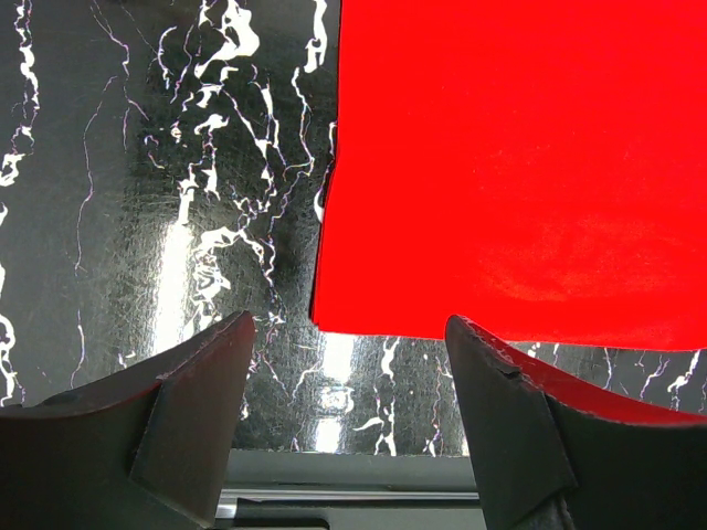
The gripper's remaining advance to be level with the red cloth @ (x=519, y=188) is 18.6 cm.
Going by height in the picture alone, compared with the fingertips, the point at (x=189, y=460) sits lower.
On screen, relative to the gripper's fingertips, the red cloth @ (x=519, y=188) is higher.
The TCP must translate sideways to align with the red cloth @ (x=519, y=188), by 13.0 cm to the right.
